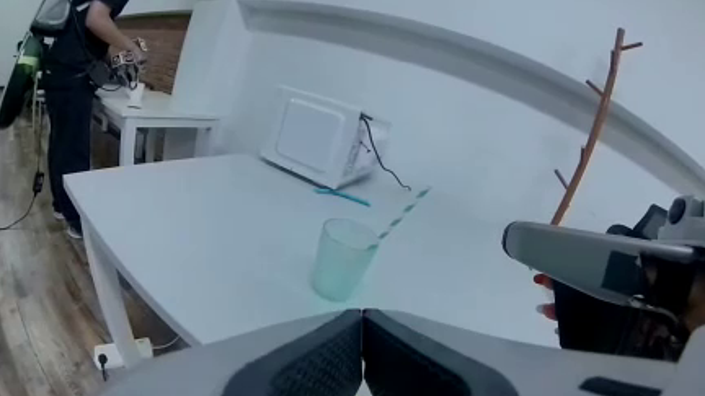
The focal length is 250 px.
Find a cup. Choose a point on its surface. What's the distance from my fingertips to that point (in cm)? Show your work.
Where the fingertips would meet: at (375, 304), depth ≈ 11.0 cm
Cup: at (346, 256), depth ≈ 28.7 cm
Ahead = object depth - fingertip depth = 28.7 - 11.0 = 17.7 cm
Right of the fingertips ≈ -2.2 cm
Down from the fingertips ≈ 2.4 cm
Total distance = √(ahead² + right² + down²) = √(17.7² + (-2.2)² + 2.4²) = 18.0 cm
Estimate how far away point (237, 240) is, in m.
0.368
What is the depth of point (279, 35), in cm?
128.7
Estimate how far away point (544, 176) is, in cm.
99.7
